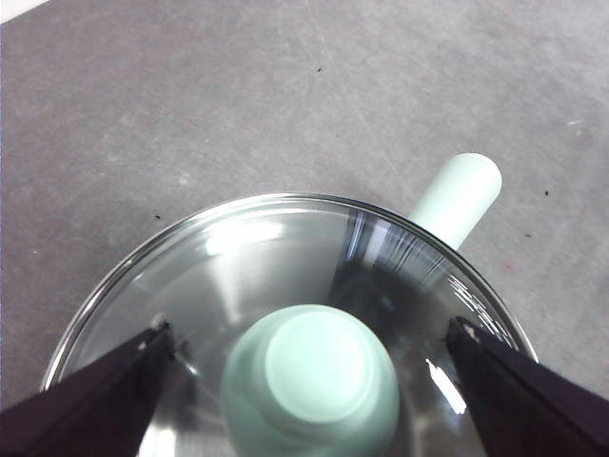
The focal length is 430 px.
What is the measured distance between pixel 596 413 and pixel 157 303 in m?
0.13

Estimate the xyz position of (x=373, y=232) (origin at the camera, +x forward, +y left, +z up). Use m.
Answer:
(0.176, -0.025, -0.002)

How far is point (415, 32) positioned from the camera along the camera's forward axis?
0.49 m

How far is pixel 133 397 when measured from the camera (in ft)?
0.33

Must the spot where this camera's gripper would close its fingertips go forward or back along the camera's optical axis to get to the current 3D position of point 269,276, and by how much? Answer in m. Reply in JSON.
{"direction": "forward", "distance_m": 0.048}

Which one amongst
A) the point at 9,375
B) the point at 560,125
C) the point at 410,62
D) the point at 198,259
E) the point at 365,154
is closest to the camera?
the point at 198,259

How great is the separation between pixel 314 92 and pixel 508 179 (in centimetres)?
19.6

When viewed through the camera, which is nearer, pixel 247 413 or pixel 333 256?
pixel 247 413

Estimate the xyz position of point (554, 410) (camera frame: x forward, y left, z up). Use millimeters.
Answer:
(76, -42, -32)

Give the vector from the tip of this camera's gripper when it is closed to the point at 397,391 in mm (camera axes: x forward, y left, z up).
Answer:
(5, -24, -18)

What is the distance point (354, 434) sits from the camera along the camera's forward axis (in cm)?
10.2

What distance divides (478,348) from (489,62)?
448 millimetres

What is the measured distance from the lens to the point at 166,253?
0.15 m

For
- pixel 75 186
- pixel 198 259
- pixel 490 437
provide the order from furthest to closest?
pixel 75 186 > pixel 198 259 > pixel 490 437

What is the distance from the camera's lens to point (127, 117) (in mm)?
384

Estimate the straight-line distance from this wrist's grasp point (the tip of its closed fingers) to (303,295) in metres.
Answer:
0.05

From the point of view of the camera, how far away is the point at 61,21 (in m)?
0.45

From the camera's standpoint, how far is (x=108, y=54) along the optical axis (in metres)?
0.42

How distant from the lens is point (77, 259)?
309 millimetres

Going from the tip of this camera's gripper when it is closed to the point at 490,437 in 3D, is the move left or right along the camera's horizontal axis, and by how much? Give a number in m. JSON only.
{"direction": "right", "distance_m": 0.040}

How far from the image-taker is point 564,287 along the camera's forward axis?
0.33 m

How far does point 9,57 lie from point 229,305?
0.41m

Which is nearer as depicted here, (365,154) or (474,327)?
(474,327)

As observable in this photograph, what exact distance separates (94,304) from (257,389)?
72mm

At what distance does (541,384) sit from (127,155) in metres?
0.35

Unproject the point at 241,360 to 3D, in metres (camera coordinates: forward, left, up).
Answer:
(0.112, 0.018, -0.034)
